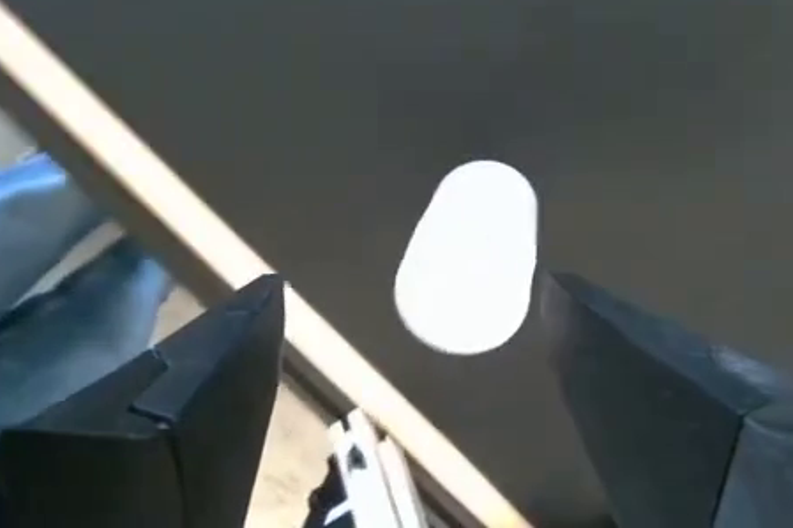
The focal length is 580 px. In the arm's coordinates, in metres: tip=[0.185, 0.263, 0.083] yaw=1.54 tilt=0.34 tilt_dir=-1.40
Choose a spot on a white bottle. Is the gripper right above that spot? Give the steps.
White bottle: pixel (468, 260)
Spot straight below the gripper: (464, 223)
Error right in the picture ≈ 0.004 m
Error up in the picture ≈ -0.004 m
Picture right, in the arm's axes = (cos(yaw), sin(yaw)) = (cos(1.54), sin(1.54)) = (0.031, 1.000)
Picture up, in the arm's axes = (-sin(yaw), cos(yaw)) = (-1.000, 0.031)
Move = error right × picture right + error up × picture up = 0.004 × (0.031, 1.000) + (-0.004) × (-1.000, 0.031) = (0.004, 0.004) m
New position = tip + move = (0.185, 0.263) + (0.004, 0.004) = (0.189, 0.267) m
Length of the move = √(0.004² + 0.004²) = 0.006 m
Lined up (within 0.02 m)? 0.006 < 0.02, so yes
